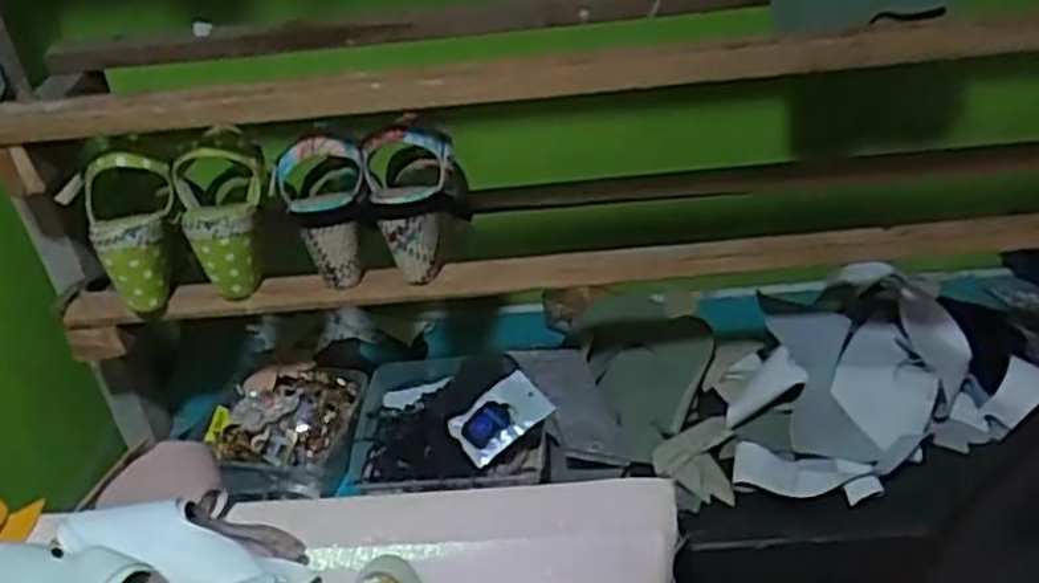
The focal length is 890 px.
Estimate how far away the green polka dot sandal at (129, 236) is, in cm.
80.9
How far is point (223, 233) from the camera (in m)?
0.784
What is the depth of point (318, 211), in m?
0.773
